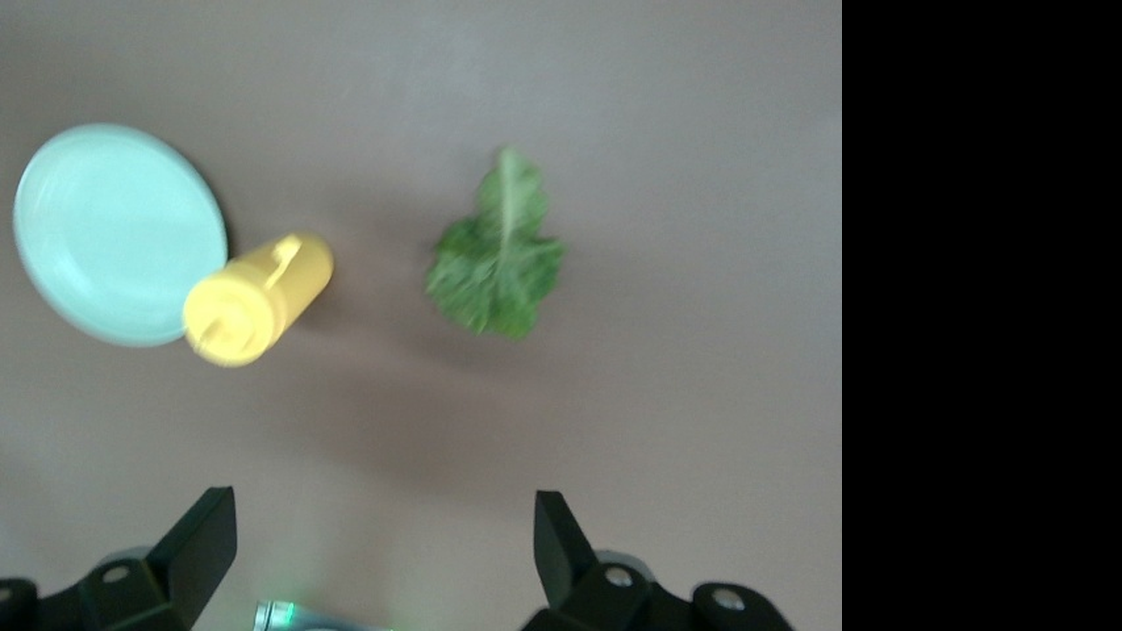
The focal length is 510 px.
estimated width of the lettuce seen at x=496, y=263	4.1 inches.
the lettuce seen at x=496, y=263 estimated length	5.9 inches.
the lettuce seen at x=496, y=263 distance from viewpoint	18.1 inches.
